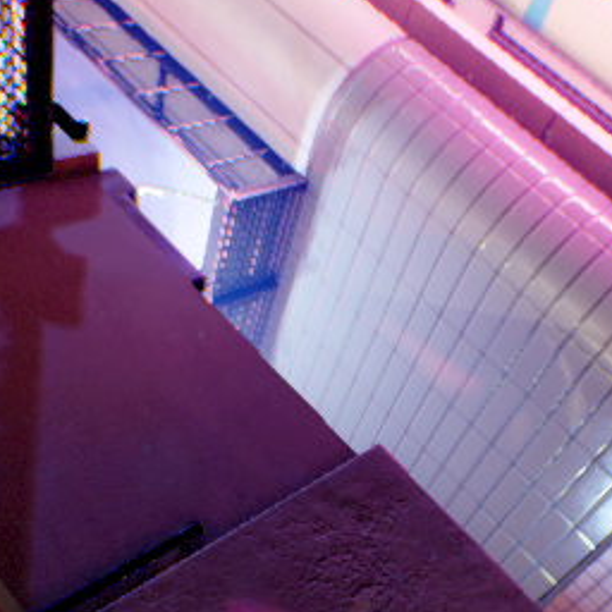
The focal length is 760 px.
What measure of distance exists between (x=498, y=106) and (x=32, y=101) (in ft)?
16.2

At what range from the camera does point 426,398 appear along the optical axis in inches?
302

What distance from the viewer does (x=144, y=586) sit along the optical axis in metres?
2.16

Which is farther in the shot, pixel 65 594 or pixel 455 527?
pixel 455 527

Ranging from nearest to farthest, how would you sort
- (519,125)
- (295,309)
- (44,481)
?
(44,481) → (519,125) → (295,309)

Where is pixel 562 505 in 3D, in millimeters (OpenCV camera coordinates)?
(2391, 1856, 6725)

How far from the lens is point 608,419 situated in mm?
6163

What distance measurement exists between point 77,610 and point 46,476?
49 cm

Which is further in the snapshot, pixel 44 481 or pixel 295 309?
pixel 295 309

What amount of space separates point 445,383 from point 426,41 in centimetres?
312

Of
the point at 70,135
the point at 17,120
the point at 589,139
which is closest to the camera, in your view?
the point at 17,120

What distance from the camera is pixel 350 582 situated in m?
2.34

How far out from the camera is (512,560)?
737 centimetres

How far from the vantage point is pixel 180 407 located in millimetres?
2864

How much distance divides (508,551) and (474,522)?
46 centimetres

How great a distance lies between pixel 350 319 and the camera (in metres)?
8.18

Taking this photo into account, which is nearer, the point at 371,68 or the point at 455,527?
the point at 455,527

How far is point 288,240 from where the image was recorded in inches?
338

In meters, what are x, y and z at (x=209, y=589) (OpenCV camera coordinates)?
(-0.29, 0.86, 2.20)

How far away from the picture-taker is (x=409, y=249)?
24.0 ft

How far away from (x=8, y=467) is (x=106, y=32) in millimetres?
8213

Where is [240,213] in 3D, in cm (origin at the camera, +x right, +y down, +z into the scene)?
(-60, -78, 780)

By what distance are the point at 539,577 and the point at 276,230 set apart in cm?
448
